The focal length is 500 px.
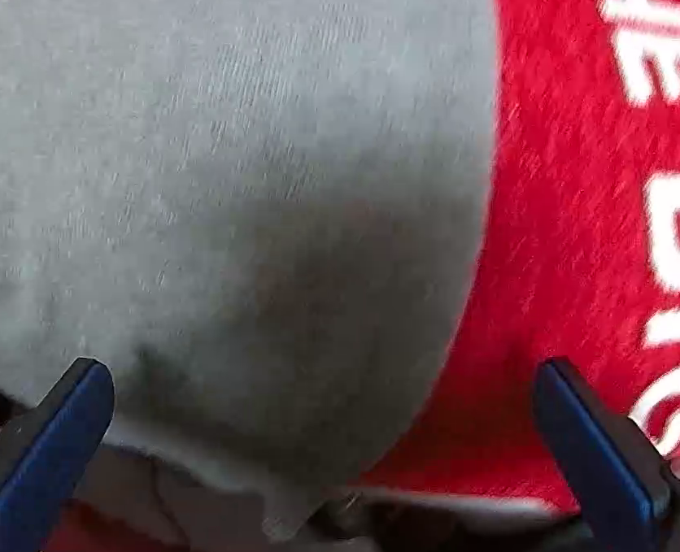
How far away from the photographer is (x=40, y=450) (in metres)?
0.075

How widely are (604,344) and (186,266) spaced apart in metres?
0.113

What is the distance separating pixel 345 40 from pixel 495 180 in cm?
6.1

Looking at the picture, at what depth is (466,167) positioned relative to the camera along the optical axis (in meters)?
0.130

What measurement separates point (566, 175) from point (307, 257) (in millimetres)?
77

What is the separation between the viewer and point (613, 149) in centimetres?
13.3

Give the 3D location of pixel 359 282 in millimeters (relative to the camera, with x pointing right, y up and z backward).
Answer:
(5, -2, -125)

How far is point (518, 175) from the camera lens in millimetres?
131

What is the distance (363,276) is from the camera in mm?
125

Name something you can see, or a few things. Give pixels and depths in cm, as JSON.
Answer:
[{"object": "grey knit garment", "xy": [172, 122], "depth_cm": 13.4}]

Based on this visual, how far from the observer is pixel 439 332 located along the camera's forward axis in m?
0.123

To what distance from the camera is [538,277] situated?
12.5 cm

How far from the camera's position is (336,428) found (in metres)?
0.125

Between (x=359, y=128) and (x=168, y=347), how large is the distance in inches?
3.07

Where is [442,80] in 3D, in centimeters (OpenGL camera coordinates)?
(3.0, 5.6, -13.5)
